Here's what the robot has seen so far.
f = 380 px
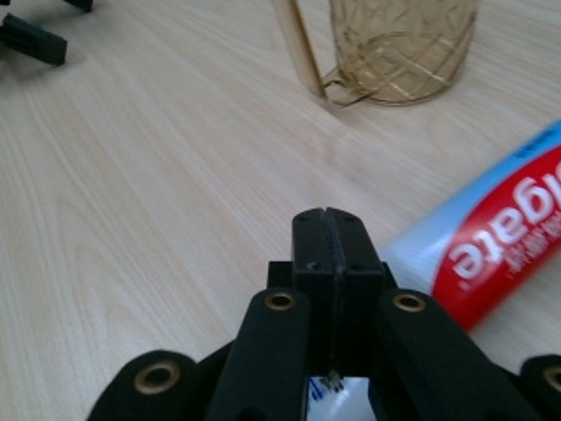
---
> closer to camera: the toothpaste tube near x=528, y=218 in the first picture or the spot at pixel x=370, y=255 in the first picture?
The spot at pixel x=370, y=255 in the first picture.
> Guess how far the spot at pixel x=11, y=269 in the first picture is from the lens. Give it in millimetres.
200 millimetres.
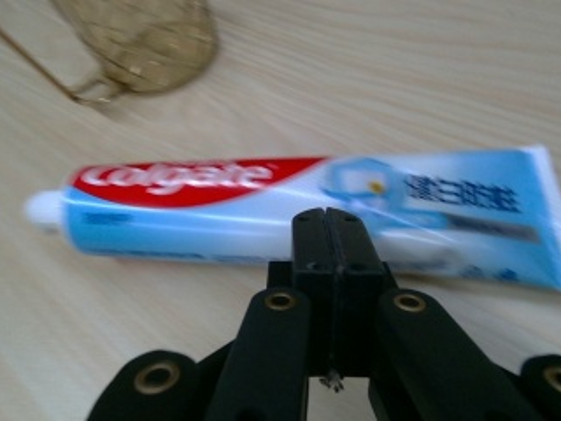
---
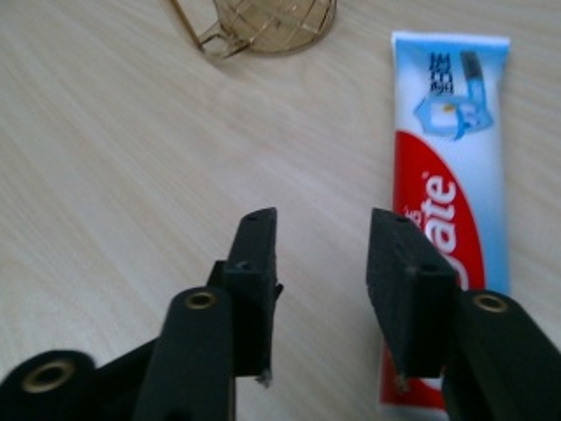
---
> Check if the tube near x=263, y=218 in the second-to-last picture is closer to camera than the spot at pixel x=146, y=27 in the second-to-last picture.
Yes.
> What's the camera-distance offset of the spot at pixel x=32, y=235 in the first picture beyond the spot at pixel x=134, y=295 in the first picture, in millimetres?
34 millimetres.
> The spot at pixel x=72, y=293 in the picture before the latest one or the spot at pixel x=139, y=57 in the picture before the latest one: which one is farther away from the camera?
The spot at pixel x=139, y=57 in the picture before the latest one.
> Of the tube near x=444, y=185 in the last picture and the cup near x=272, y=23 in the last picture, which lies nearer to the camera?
The tube.
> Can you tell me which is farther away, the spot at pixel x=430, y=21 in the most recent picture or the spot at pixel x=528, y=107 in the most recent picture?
The spot at pixel x=430, y=21 in the most recent picture.
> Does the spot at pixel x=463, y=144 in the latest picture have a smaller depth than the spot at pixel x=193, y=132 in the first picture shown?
Yes.
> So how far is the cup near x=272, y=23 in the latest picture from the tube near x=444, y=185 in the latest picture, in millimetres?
131 millimetres.
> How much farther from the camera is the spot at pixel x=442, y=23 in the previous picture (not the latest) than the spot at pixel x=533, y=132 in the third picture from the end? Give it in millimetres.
29 millimetres.
